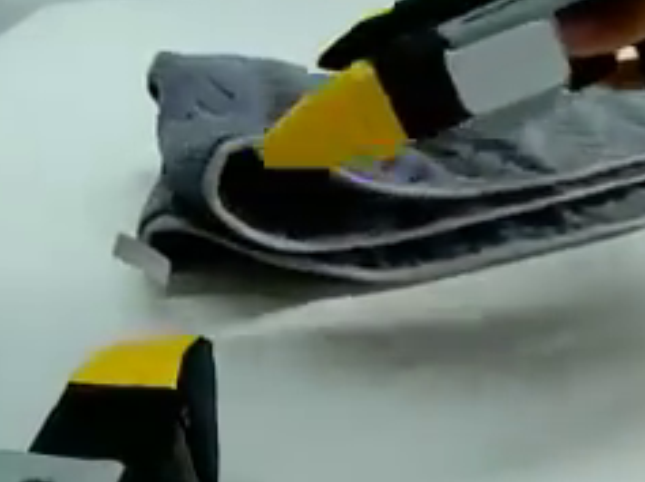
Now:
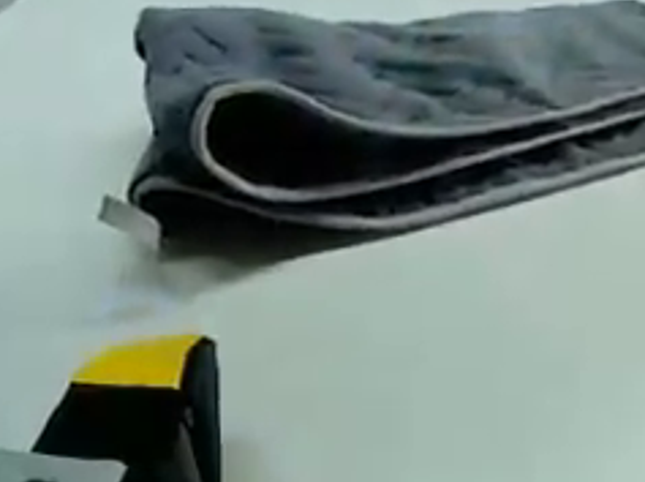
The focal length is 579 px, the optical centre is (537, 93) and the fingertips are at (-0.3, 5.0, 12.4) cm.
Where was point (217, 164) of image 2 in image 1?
[227, 211]
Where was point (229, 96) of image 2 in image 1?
[241, 150]
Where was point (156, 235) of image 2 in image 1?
[166, 272]
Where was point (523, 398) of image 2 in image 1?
[513, 444]
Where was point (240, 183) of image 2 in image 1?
[248, 231]
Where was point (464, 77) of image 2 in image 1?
[463, 141]
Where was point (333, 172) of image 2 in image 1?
[337, 226]
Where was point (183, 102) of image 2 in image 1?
[196, 150]
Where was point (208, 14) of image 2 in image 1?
[220, 63]
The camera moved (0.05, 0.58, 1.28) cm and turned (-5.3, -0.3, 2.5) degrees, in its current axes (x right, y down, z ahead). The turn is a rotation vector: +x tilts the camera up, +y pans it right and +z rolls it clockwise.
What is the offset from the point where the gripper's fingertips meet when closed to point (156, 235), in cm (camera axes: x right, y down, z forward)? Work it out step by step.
In image 1: (166, 272)
Lens distortion: large, but it mostly cancels out here
Corrected for the turn = (166, 272) rotated by (5.3, 0.3, -2.5) degrees = (186, 230)
Shift in x = 186 − 156 = 30 px
Pixels from centre = 186 − 537 = -351 px
Depth = (focal length × move right − pixels from centre × move ahead) / shift = (579 × 0.05 − (-351) × 1.28) / 30 = (28.95 − (-449.28)) / 30 = 478.23 / 30 = 15.9 cm
Right of the camera ≈ -12.8 cm
Down from the camera ≈ 4.8 cm
From the fingertips = (right, down, depth) − fingertips = (-12.8, 4.8, 15.9) − (-0.3, 5.0, 12.4) = (-12.5, -0.2, 3.5) cm
If I closed now, would that point be between the fingertips? no
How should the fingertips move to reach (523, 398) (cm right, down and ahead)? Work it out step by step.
In image 1: (513, 444)
Lens distortion: too large to triangulate
Depth ≈ 14.3 cm
Right of the camera ≈ -0.4 cm
Down from the camera ≈ 8.4 cm
From the fingertips = (right, down, depth) − fingertips = (-0.4, 8.4, 14.3) − (-0.3, 5.0, 12.4) = (-0.1, 3.4, 1.9) cm
If I closed now, would that point be between the fingertips? no
